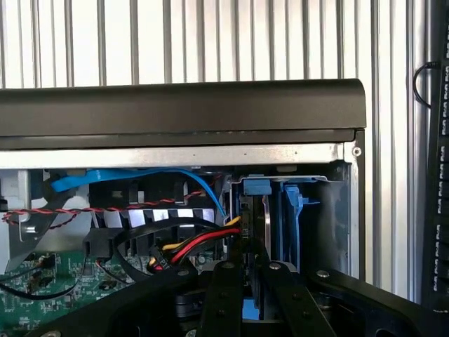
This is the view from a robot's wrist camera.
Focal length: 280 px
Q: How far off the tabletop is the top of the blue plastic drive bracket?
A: 15.5 cm
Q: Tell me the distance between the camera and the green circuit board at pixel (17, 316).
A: 32.1 cm
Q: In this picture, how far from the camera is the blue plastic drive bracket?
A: 18.5 cm
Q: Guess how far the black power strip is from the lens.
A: 30.5 cm
